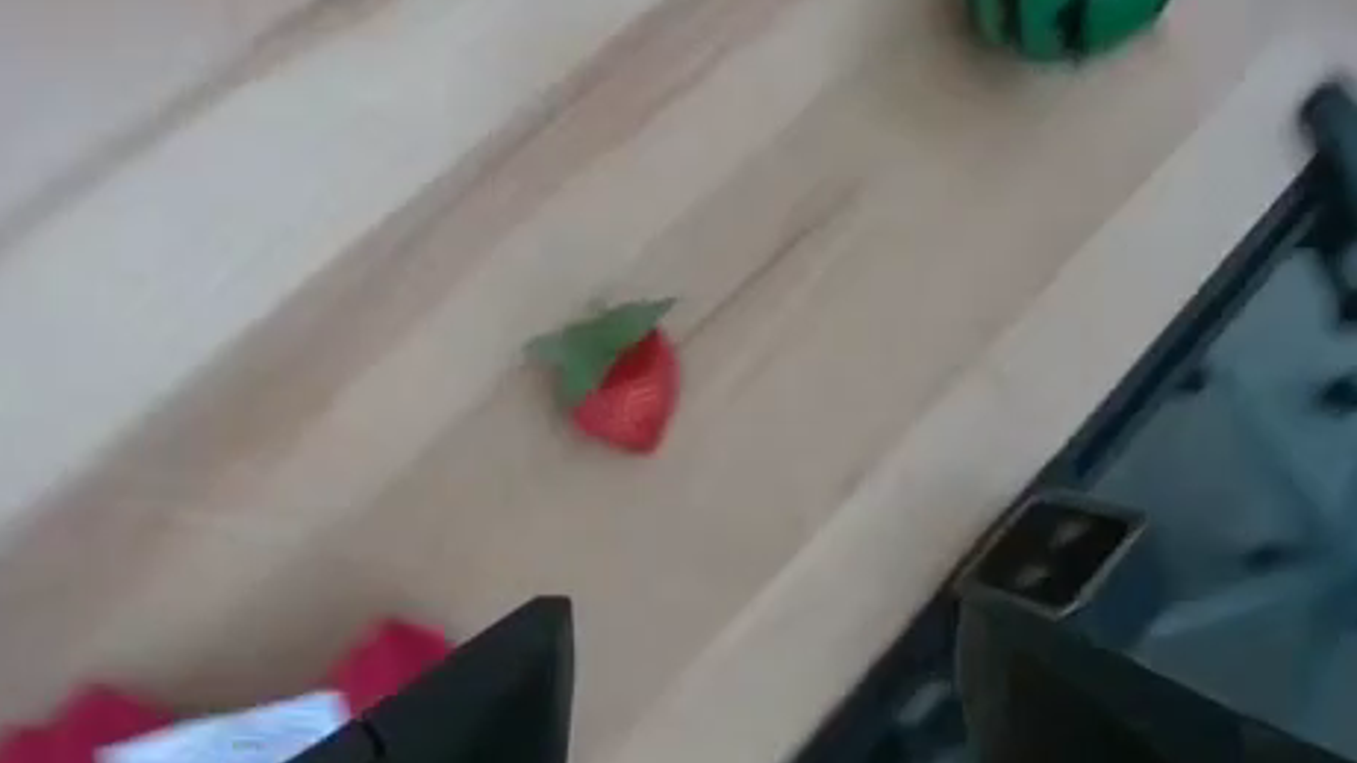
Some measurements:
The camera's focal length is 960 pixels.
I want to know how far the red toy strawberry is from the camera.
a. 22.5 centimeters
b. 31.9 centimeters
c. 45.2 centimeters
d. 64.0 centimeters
a.
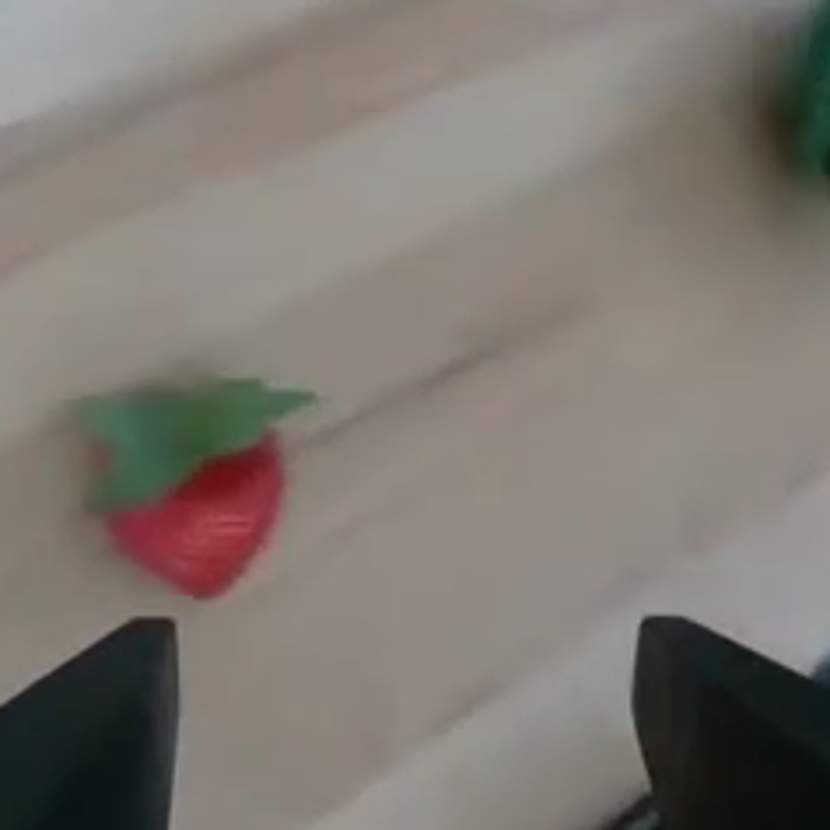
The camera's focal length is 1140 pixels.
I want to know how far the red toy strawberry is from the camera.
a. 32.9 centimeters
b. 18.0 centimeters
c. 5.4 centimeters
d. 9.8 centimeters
b.
